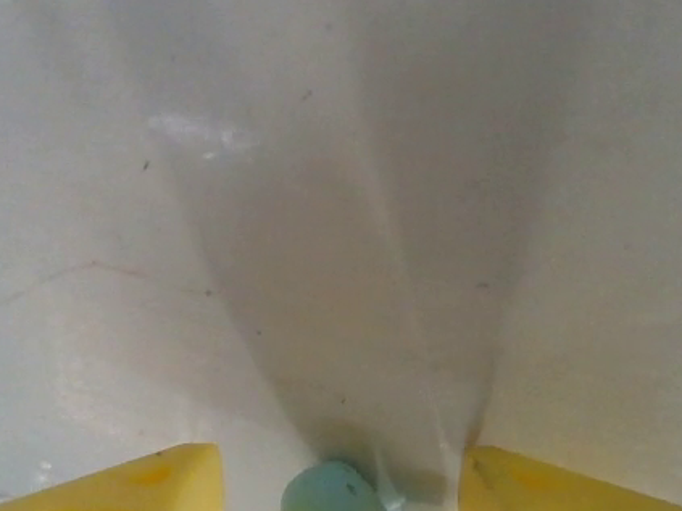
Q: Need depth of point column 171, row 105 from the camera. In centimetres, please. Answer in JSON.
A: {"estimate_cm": 7.4}
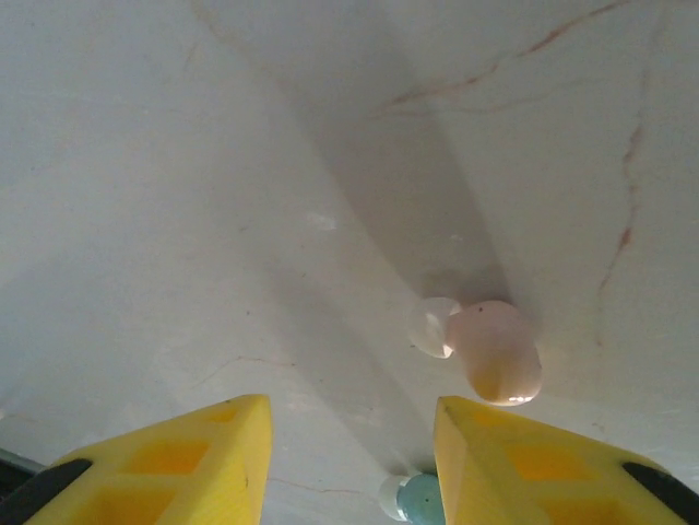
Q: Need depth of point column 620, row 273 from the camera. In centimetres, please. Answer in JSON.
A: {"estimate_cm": 7.3}
